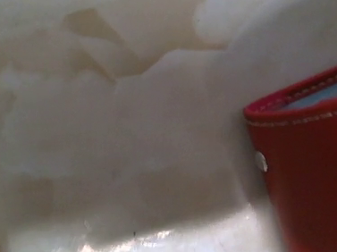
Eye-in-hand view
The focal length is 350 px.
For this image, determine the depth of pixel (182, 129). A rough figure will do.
11 cm.
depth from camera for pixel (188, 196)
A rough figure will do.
11 cm.
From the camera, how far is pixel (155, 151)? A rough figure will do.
11 cm.
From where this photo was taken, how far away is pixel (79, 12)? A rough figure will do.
9 cm.
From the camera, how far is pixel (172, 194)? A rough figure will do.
11 cm.
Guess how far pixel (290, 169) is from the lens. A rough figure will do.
10 cm.
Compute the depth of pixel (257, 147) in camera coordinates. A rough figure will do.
11 cm.
